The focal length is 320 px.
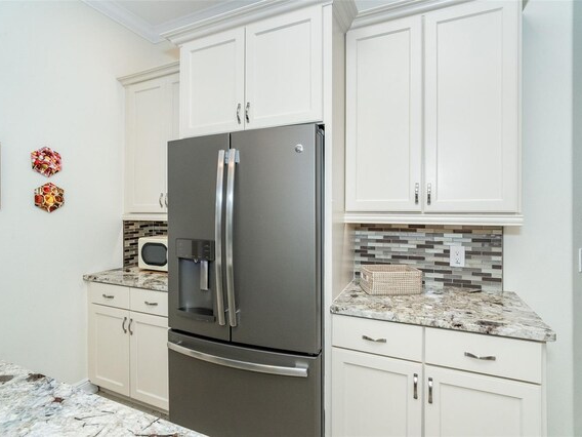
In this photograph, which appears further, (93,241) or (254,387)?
(93,241)

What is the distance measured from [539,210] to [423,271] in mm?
681

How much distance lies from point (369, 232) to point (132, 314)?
5.55 feet

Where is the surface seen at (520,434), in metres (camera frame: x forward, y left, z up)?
(1.26, -0.91, -0.86)

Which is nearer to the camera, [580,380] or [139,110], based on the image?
[580,380]

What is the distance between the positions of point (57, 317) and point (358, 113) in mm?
2384

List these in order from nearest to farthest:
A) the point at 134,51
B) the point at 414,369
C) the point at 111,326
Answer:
the point at 414,369, the point at 111,326, the point at 134,51

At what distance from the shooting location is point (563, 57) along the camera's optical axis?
1620 millimetres

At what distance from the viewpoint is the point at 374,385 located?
1.48m

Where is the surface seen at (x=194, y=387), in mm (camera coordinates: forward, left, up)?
(1717, 529, -920)

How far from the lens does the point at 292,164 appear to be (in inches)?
58.7

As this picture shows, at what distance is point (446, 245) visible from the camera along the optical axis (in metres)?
1.92

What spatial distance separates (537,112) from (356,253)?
1268 mm

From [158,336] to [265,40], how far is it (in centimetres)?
191

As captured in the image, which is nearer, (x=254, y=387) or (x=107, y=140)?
(x=254, y=387)

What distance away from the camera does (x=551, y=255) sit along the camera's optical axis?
165 centimetres

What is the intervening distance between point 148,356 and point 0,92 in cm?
184

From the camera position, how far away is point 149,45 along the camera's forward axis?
9.12 feet

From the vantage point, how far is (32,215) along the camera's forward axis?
201 cm

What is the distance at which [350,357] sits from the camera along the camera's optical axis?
152cm

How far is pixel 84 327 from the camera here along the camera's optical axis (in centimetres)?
233

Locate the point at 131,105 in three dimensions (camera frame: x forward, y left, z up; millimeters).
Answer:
(2517, 1276, 906)

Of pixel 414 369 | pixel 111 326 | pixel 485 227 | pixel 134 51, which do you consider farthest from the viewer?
pixel 134 51
